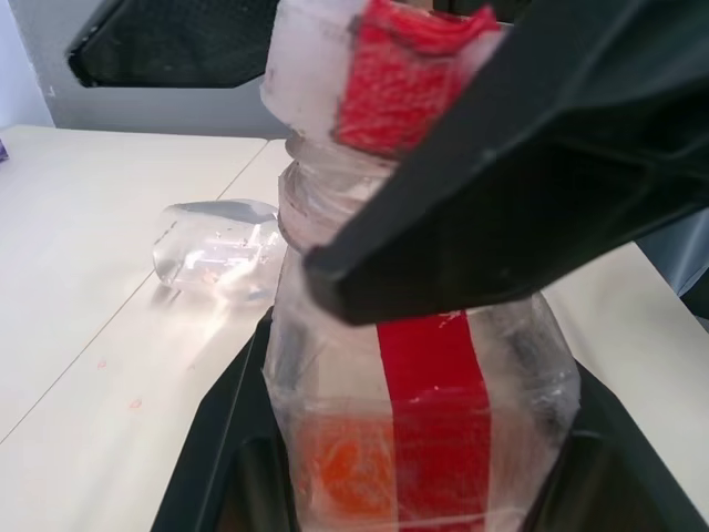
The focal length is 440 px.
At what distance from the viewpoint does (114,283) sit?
0.33 m

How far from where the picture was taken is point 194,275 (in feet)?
1.00

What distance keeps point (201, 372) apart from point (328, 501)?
8.65 inches

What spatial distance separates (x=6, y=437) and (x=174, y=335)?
0.10 meters

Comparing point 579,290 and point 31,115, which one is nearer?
point 579,290

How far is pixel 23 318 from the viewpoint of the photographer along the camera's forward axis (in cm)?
30.0

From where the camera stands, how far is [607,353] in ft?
0.90

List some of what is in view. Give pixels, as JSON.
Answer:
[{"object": "small clear stemmed wine glass", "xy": [216, 245]}]

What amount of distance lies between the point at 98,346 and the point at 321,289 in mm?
274

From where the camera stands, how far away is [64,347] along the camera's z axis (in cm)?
27.8

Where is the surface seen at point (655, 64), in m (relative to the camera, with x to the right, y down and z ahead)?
(0.029, -0.020, 0.042)

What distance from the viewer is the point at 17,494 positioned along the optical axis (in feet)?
0.65

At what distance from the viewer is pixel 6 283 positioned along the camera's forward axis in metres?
0.33

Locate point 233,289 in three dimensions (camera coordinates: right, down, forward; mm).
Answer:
(-86, 16, 305)

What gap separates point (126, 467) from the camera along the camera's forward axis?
210 mm

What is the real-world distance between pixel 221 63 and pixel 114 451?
214mm

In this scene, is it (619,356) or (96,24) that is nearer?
(96,24)

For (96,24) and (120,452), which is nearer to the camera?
(96,24)
